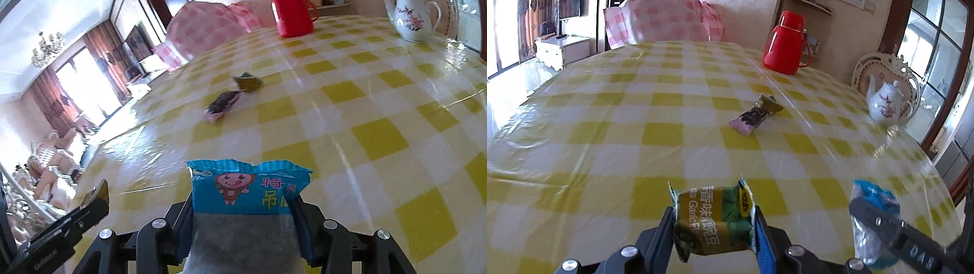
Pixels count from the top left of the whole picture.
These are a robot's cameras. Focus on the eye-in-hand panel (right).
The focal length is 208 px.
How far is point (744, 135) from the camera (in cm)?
31.8
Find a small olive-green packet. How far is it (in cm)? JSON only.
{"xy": [769, 104], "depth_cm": 36.4}
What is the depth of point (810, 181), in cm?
26.7
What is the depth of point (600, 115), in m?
0.296
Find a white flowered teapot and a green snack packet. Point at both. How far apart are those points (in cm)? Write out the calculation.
White flowered teapot: at (884, 103), depth ≈ 48.9 cm
Green snack packet: at (713, 221), depth ≈ 10.5 cm
Gap across the image ≈ 60.4 cm
Depth gap = 48.9 − 10.5 = 38.4 cm
Total distance = √(gap across the image² + depth gap²) = √(60.4² + 38.4²) = 71.6 cm
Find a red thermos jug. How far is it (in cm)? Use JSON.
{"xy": [784, 44], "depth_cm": 60.7}
